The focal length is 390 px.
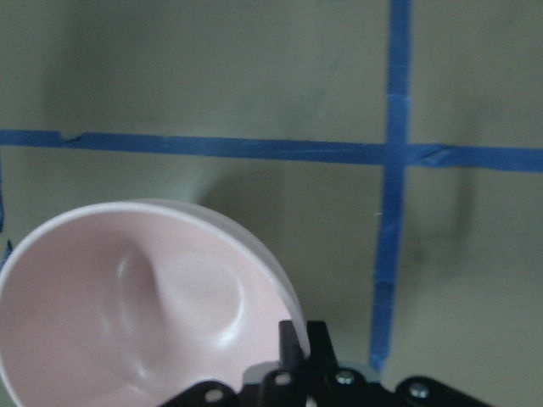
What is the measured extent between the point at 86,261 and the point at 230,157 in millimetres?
85

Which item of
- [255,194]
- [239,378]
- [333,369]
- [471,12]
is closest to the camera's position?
[333,369]

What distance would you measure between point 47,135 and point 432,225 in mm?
223

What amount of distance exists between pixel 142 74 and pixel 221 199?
0.08m

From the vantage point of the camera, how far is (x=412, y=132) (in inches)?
7.06

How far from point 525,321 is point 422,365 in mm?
52

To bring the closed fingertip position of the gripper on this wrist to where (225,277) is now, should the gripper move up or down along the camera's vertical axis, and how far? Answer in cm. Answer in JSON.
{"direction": "up", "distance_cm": 2.2}

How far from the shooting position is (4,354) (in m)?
0.15

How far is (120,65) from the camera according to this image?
0.706ft

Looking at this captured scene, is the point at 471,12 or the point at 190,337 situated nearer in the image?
the point at 471,12

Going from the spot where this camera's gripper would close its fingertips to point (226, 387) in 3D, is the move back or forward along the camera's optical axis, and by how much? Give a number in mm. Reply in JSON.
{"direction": "back", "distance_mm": 52}

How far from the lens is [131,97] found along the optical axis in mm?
217

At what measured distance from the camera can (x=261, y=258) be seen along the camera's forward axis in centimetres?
14.9

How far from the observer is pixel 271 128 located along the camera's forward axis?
19.8cm

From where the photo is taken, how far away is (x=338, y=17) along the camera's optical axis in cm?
18.0

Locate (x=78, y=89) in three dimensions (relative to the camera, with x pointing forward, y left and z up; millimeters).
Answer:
(226, 111, 66)

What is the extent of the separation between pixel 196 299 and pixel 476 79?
0.16m

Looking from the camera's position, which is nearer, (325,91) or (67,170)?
(325,91)

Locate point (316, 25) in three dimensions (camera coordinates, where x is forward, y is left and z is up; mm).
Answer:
(183, -21, 83)

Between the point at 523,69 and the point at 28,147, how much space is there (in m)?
0.27

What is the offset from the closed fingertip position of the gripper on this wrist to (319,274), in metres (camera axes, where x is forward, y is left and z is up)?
(0.044, -0.012, 0.022)

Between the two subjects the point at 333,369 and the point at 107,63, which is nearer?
the point at 333,369

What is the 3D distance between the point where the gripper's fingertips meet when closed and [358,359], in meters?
0.06

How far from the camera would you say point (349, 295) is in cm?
20.2

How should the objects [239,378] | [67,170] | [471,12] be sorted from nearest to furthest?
[471,12]
[239,378]
[67,170]

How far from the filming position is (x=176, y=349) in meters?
0.20

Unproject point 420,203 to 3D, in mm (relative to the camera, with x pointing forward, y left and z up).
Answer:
(184, -69, 0)
